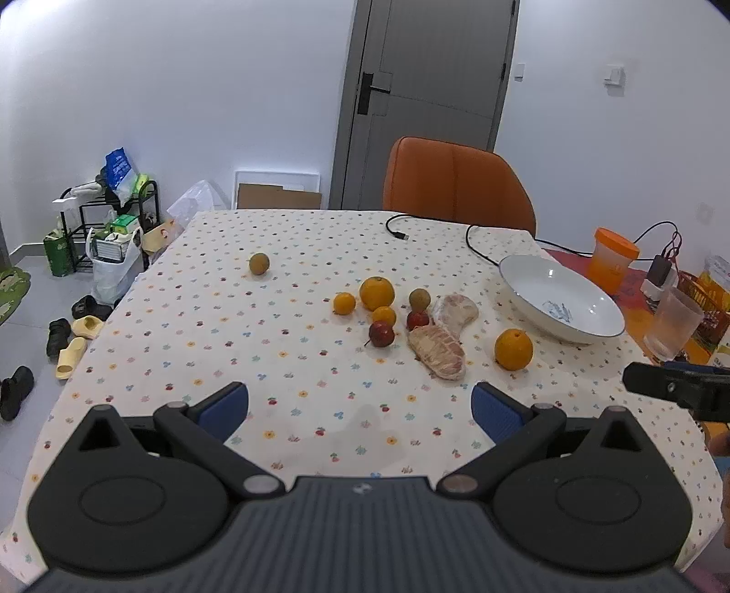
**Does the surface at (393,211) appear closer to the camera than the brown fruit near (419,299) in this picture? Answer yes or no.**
No

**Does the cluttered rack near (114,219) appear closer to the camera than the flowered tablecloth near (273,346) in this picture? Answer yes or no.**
No

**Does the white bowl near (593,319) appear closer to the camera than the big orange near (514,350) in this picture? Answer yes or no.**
No

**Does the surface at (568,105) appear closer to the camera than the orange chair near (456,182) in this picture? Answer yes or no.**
No

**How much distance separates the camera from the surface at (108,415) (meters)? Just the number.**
0.072

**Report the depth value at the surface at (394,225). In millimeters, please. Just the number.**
611

